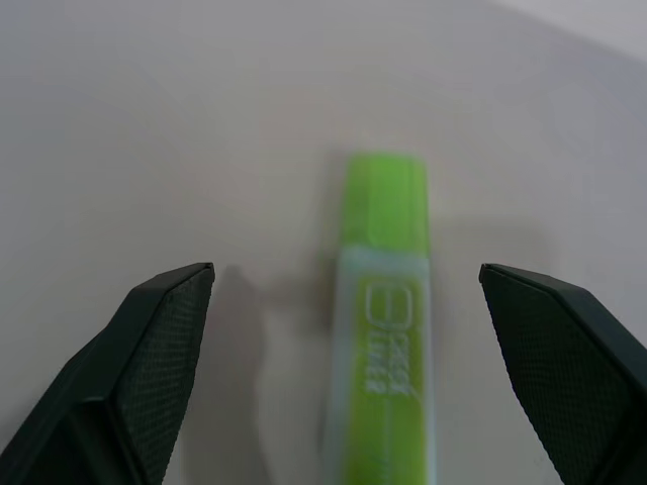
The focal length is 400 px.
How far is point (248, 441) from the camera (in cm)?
9.4
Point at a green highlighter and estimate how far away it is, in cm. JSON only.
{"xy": [383, 333], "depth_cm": 9.4}
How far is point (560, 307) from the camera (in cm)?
7.0
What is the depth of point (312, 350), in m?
0.11
